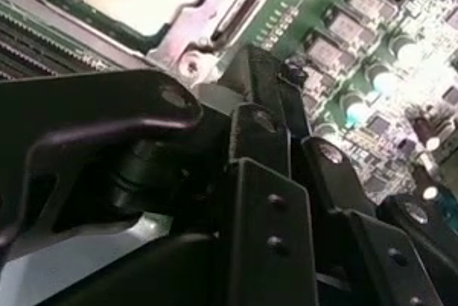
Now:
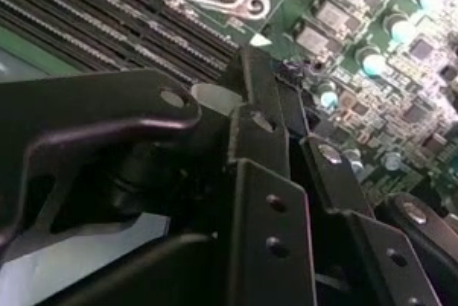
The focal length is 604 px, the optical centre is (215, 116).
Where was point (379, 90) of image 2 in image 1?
hidden
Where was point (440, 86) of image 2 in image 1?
[398, 158]
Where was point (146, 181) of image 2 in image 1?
on the gripper
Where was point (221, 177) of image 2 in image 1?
on the gripper
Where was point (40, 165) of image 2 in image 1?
on the gripper
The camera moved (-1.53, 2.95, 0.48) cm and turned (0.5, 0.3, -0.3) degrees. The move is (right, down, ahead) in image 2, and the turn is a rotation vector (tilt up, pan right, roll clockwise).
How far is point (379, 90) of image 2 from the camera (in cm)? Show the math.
Match in image 1: hidden, so can't triangulate
Estimated depth ≈ 22.4 cm
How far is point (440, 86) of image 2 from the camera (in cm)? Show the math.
Match in image 1: (398, 158)
Lens distortion: small
Corrected for the turn = (398, 158) rotated by (-0.5, -0.3, 0.3) degrees = (394, 164)
Disparity in y = 164 - 86 = 78 px
Pixels from centre = 164 - 116 = 48 px
Depth = (focal length × move down - pixels from centre × move ahead) / disparity = (604 × 2.95 - 48 × 0.48) / 78 = (1781.8 - 23.04) / 78 = 1758.76 / 78 = 22.5 cm
